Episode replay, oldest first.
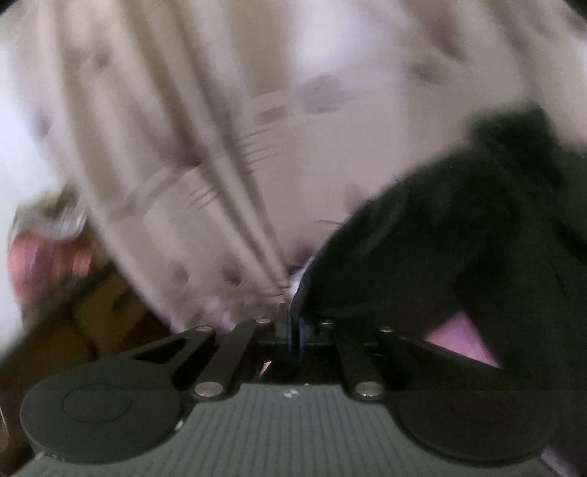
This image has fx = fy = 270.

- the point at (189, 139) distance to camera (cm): 53.0
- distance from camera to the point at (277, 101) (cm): 49.7
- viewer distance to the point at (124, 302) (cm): 61.6
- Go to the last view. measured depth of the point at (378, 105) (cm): 48.9
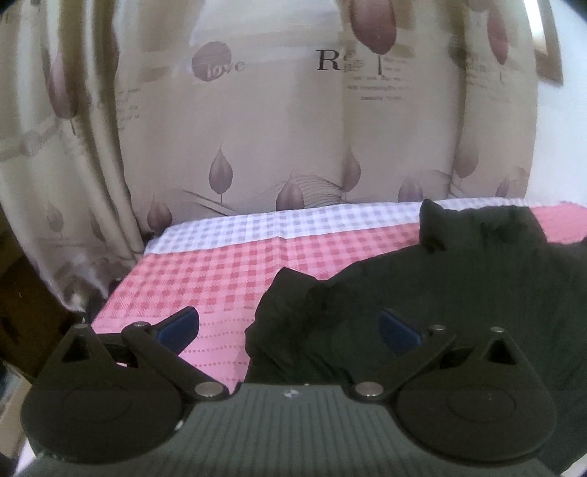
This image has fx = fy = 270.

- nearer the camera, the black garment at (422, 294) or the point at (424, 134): black garment at (422, 294)
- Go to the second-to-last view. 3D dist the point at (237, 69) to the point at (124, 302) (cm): 62.6
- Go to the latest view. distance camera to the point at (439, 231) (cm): 32.1
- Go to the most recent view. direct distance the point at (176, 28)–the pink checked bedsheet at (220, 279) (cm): 44.5
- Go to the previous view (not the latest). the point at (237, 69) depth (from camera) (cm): 45.4
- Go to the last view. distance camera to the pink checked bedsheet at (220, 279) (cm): 37.9
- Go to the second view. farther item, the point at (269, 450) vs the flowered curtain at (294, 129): flowered curtain at (294, 129)
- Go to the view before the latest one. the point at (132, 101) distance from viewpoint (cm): 50.8
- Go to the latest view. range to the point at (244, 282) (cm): 36.9
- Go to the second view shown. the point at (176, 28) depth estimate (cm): 33.1
